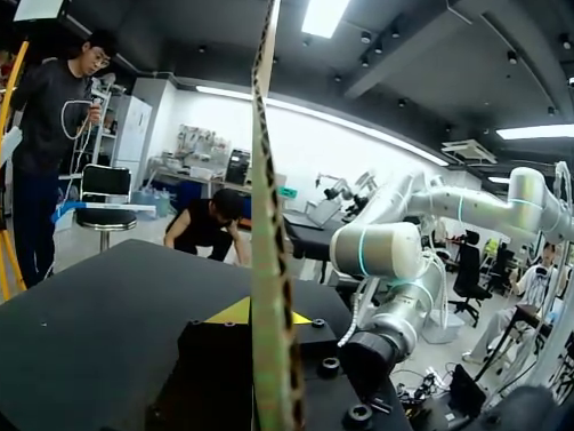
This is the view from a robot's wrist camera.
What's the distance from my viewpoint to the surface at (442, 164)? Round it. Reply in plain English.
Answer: It's about 5.3 meters away.
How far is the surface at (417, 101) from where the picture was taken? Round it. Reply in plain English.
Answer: Estimated at 4.0 meters.
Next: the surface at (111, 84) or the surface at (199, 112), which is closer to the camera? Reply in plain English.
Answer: I'd say the surface at (111, 84).
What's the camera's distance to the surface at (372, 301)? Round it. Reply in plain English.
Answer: I'd estimate 1.7 meters.
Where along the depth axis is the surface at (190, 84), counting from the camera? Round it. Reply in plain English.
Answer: The surface at (190, 84) sits about 4.1 meters away.
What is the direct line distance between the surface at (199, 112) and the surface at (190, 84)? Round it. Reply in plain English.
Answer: About 0.7 meters, straight-line.
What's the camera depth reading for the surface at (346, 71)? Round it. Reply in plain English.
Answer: Somewhere near 3.8 meters.
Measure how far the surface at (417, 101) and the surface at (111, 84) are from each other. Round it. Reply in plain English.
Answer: About 5.5 meters, straight-line.
